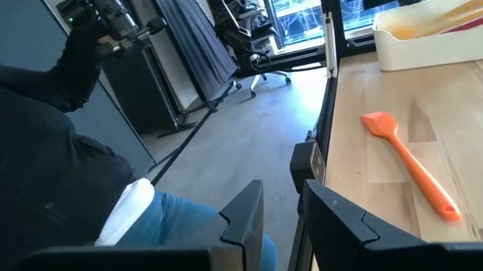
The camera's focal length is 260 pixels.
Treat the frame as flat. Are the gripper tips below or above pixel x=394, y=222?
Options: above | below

above

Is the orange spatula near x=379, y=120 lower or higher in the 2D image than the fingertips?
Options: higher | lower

higher

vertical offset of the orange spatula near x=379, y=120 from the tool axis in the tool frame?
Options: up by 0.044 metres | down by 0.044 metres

down by 0.044 metres

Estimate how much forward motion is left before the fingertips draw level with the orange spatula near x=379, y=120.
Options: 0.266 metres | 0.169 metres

0.266 metres

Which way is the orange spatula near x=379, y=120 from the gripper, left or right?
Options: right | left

right

